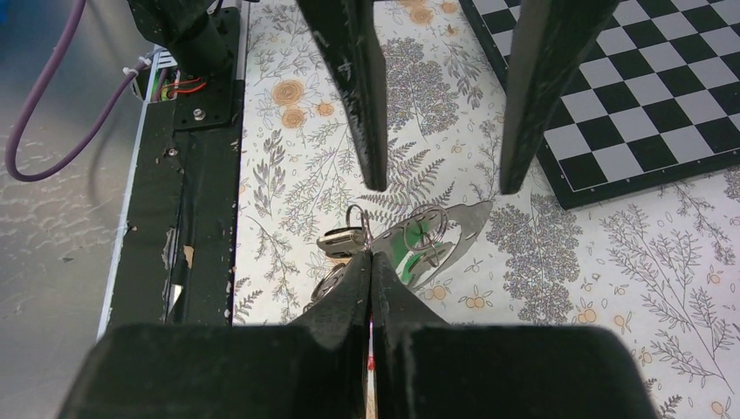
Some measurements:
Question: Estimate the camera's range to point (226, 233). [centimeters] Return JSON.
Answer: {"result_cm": 39.2}

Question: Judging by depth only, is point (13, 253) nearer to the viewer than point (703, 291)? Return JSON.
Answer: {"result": false}

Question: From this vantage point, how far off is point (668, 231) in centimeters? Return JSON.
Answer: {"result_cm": 35.3}

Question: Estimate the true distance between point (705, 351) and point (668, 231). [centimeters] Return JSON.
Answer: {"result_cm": 10.6}

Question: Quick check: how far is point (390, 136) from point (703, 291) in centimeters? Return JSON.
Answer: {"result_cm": 32.7}

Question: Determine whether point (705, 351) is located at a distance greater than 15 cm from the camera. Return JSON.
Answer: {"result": true}

